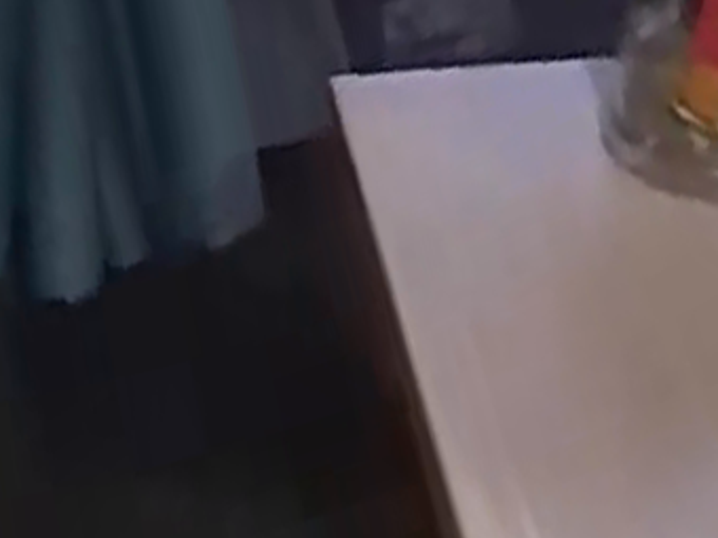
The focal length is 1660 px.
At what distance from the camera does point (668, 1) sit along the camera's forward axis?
622 millimetres

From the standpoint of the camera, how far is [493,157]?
73.5cm

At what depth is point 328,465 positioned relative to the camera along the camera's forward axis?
3.159ft

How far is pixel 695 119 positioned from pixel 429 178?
14.5cm

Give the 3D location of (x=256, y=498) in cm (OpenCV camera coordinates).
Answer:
(-5.8, 13.2, 96.3)

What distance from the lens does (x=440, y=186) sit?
2.411 feet

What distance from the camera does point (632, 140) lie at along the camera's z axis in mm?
672

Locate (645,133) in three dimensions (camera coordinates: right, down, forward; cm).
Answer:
(11.6, -5.5, 67.0)

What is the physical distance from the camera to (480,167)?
73.4 centimetres

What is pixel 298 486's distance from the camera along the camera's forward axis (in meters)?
0.970

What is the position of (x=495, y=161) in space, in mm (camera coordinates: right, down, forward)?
(61, -48, 737)

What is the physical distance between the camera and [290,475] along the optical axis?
95.8 cm

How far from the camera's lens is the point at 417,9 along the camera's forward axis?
1.319 m
